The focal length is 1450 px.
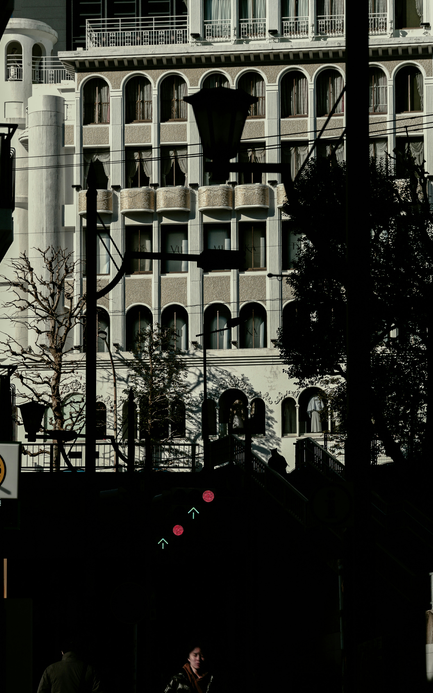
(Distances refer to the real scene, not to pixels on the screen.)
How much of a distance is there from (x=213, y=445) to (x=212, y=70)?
29184mm

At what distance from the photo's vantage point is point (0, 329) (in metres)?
69.4

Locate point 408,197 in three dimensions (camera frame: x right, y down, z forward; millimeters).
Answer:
(5846, -4530, 44310)

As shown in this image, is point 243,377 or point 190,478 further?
point 243,377

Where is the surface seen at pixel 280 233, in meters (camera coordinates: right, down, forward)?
(2.87, -5.08, 65.68)

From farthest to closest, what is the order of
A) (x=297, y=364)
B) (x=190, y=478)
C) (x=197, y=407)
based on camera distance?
(x=197, y=407) → (x=297, y=364) → (x=190, y=478)

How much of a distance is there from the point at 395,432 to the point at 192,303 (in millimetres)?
24827

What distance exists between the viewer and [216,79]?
220ft

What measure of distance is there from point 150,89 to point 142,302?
389 inches

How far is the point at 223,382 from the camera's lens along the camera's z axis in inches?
2484

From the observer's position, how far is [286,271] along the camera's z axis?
65352mm

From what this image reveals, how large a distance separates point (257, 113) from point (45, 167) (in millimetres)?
10259

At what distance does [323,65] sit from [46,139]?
44.3 feet

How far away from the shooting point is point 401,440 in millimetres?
42444

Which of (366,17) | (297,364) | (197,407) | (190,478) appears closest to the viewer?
(366,17)

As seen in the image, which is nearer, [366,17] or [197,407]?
[366,17]

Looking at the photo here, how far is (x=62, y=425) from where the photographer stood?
53.0 metres

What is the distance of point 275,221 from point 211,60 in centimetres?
806

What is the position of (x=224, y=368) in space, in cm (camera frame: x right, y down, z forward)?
(34, 96, 6343)

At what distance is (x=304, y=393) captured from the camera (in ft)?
207

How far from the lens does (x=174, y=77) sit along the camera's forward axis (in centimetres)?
6677

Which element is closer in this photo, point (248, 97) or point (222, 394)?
point (248, 97)

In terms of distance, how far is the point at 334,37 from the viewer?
66.2 metres
